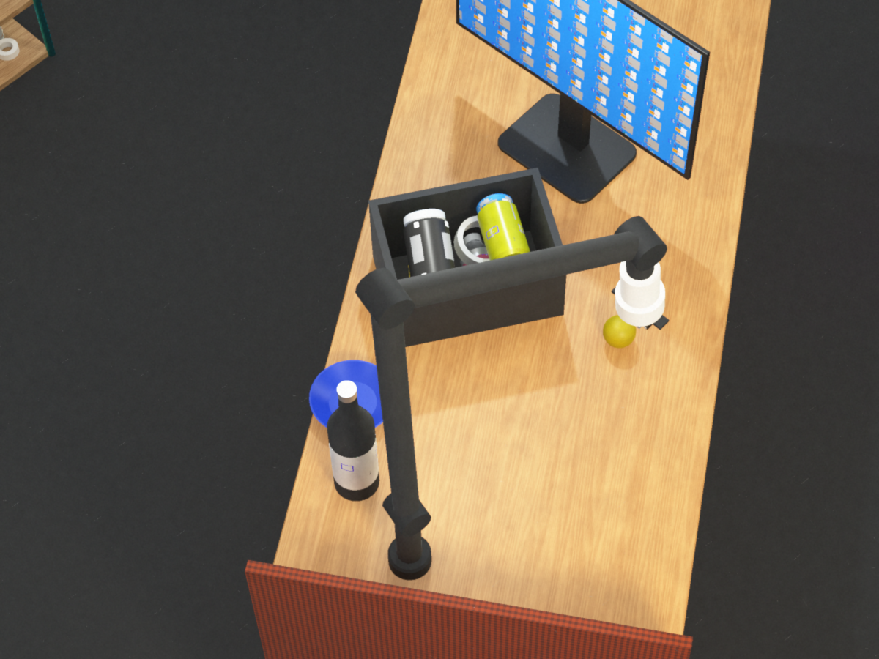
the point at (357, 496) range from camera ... 3.20 m
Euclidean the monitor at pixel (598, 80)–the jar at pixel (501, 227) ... 0.31 m
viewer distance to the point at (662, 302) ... 2.87 m
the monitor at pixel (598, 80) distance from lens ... 3.36 m
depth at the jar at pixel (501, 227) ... 3.30 m
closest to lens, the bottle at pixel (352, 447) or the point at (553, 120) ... The bottle at pixel (352, 447)
